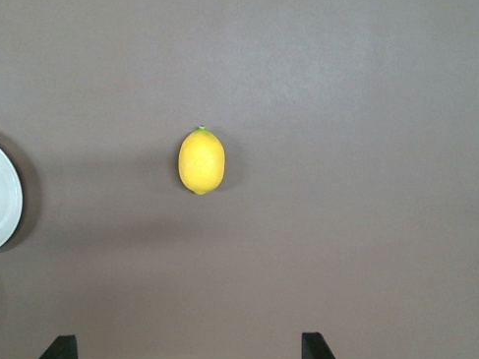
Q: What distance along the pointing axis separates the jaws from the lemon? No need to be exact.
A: 0.34 meters
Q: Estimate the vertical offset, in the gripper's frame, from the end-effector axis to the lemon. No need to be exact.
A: up by 0.08 meters
